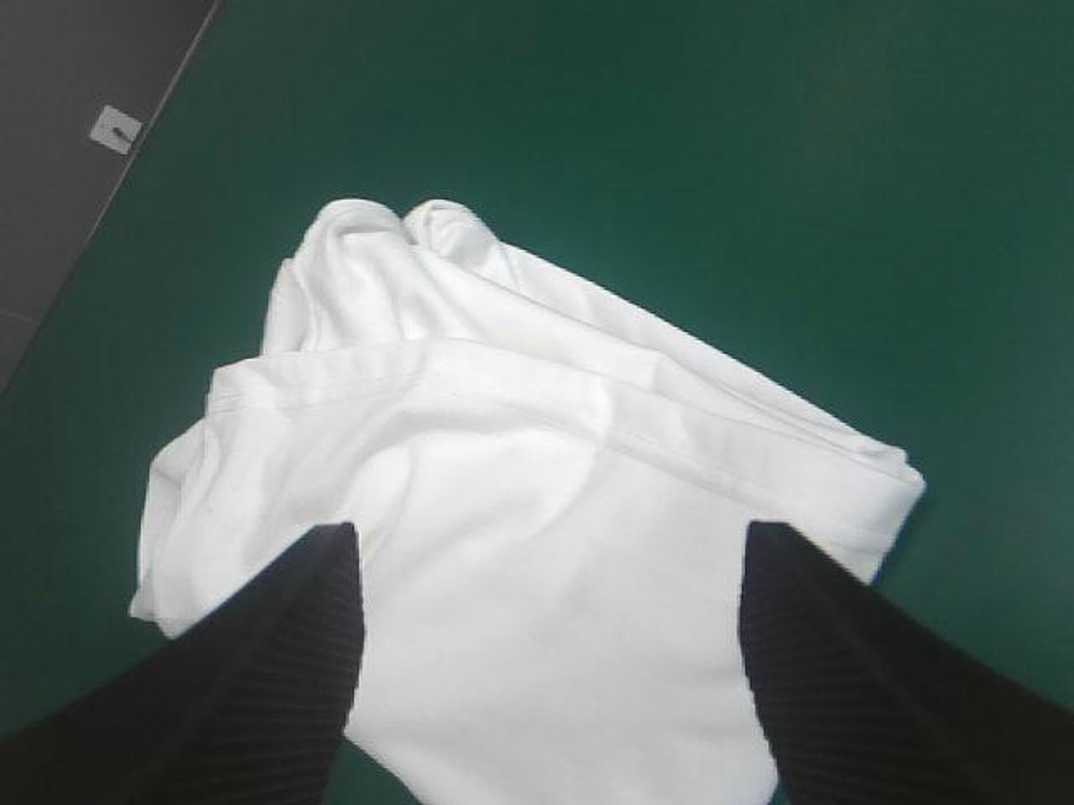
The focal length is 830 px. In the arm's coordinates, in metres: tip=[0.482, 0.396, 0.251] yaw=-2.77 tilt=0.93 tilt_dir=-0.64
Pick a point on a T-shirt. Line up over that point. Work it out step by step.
T-shirt: pixel (504, 485)
Where the gripper would land: (841, 646)
Offset right in the picture ≈ -0.116 m
Offset up in the picture ≈ 0.058 m
Picture right, in the arm's axes = (cos(yaw), sin(yaw)) = (cos(-2.77), sin(-2.77)) = (-0.932, -0.363)
Picture up, in the arm's axes = (-sin(yaw), cos(yaw)) = (0.363, -0.932)
Move = offset right · picture right + offset up · picture up = -0.116 · (-0.932, -0.363) + 0.058 · (0.363, -0.932) = (0.129, -0.012) m
Target = tip + move = (0.482, 0.396) + (0.129, -0.012) = (0.611, 0.384) m
Distance to move = √(0.129² + (-0.012)²) = 0.130 m
Lined up before the move (within 0.02 m)? 0.130 ≥ 0.02, so no
